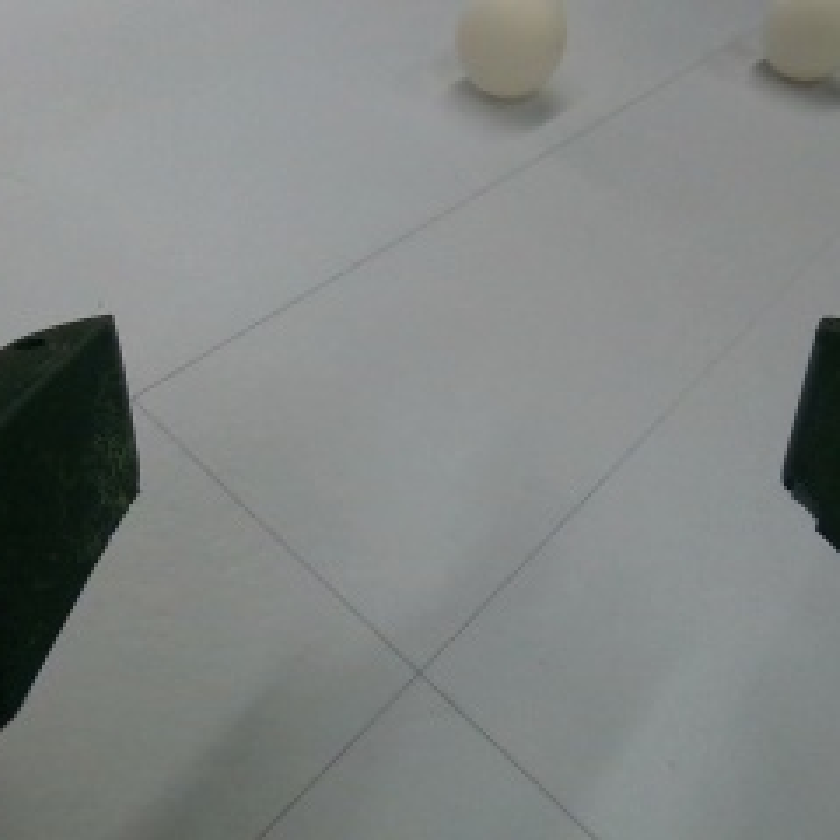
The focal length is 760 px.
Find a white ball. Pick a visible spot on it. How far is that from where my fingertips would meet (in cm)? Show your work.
Where the fingertips would meet: pixel (445, 387), depth: about 10.8 cm
White ball: pixel (502, 64), depth: about 26.5 cm
Forward = object depth - fingertip depth = 26.5 - 10.8 = 15.7 cm
Right of the fingertips: about 2.7 cm
Down from the fingertips: about -12.0 cm
Total distance = sqrt(forward^2 + right^2 + down^2) = sqrt(15.7^2 + 2.7^2 + (-12.0)^2) = 19.9 cm
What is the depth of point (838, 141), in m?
0.289
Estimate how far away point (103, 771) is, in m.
0.124
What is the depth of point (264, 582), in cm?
14.9
